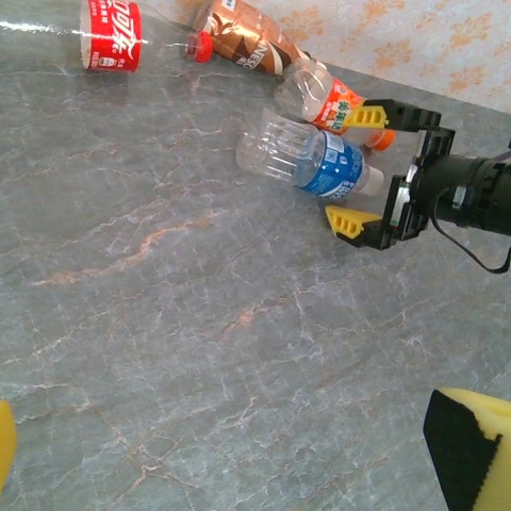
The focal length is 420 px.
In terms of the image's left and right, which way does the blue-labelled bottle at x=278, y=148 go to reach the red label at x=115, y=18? left
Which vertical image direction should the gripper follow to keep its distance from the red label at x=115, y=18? down
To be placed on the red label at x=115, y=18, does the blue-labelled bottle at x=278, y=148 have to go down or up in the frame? up
